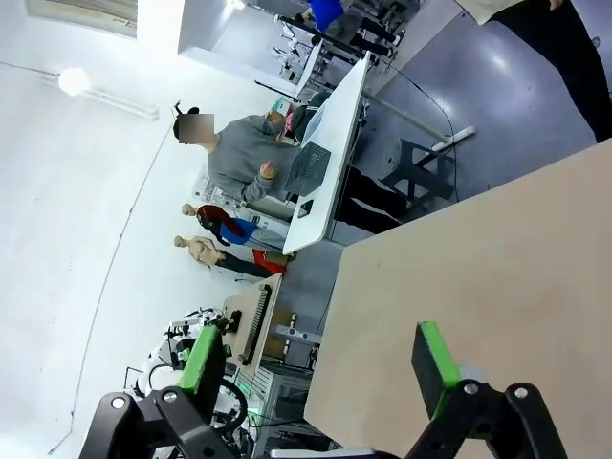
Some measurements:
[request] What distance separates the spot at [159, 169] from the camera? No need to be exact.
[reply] around 469cm
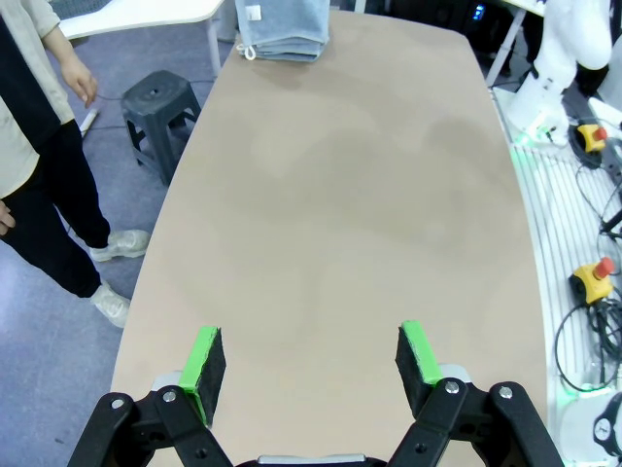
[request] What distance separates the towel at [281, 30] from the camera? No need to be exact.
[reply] around 63cm
